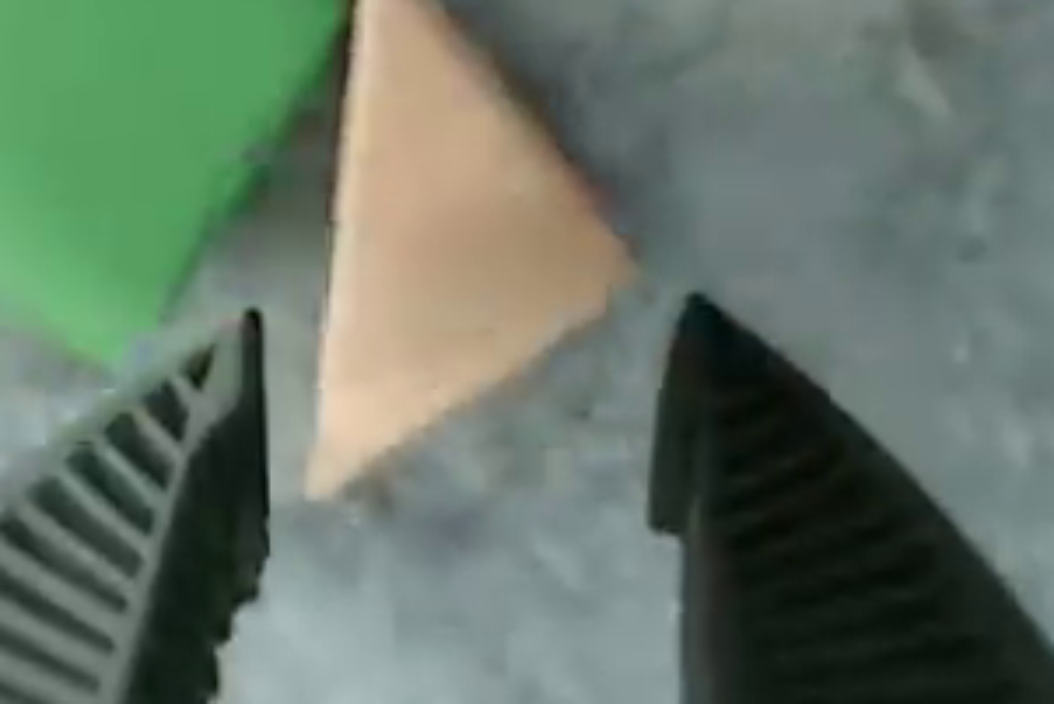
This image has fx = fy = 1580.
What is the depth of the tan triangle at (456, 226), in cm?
12.5
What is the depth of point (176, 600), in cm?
10.0
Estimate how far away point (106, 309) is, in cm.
12.6
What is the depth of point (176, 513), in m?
0.102
